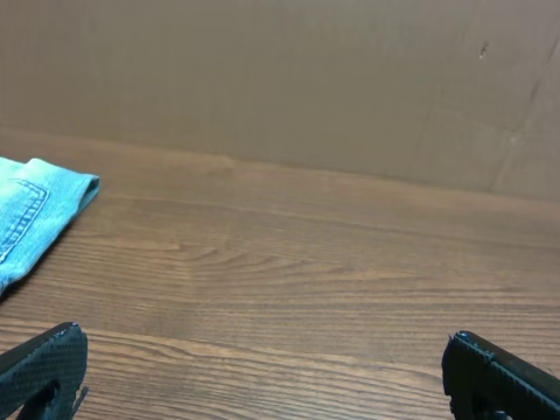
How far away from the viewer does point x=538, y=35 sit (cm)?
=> 54.0 cm
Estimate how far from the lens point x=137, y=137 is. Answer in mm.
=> 605 mm
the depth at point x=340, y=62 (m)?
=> 0.554 m
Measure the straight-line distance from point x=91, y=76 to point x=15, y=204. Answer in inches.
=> 11.2 in
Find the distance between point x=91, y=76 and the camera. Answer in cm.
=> 55.8 cm
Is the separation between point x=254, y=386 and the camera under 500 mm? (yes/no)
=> Yes
